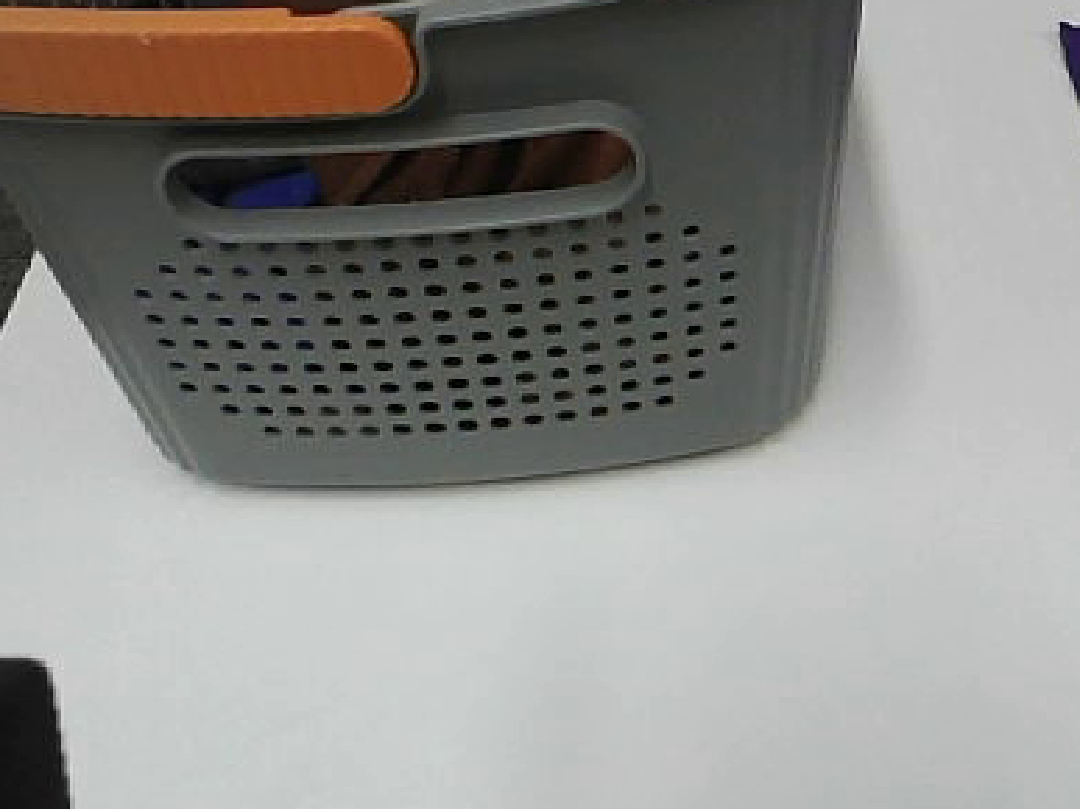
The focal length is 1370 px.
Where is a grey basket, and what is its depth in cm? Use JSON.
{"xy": [626, 319], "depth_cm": 41.9}
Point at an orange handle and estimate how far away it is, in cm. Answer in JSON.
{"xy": [12, 59], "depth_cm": 33.0}
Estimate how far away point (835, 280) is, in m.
0.53
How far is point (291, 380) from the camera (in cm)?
42.9
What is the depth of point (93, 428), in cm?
50.8
